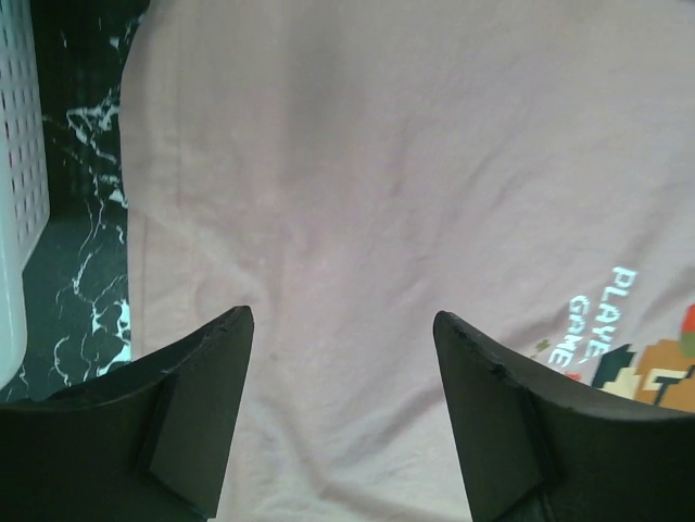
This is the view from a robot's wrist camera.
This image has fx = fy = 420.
The spot at pixel x=143, y=464 — depth? Tell me briefly.
Answer: About 71 millimetres from the camera.
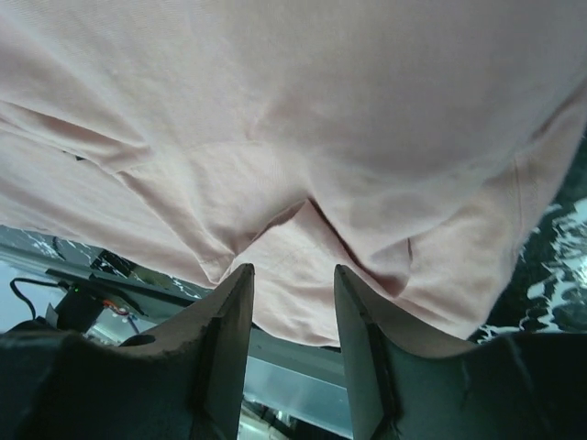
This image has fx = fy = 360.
The spot at pixel x=392, y=64 — depth? Tell me briefly.
Answer: About 113 millimetres from the camera.
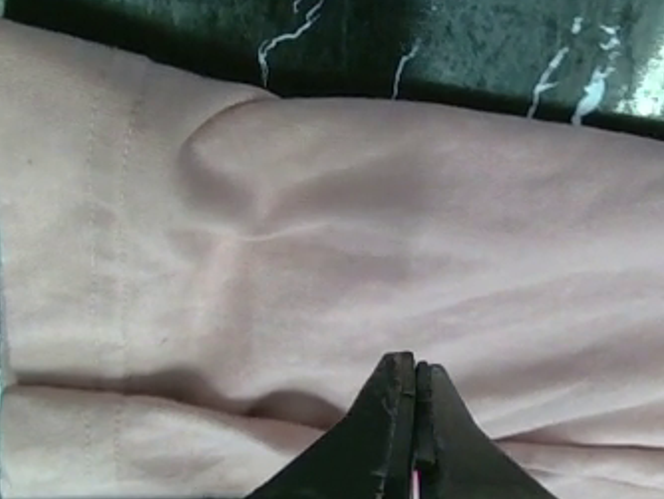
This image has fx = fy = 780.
The spot at pixel x=597, y=414 — depth? Tell me briefly.
Answer: About 206 millimetres from the camera.
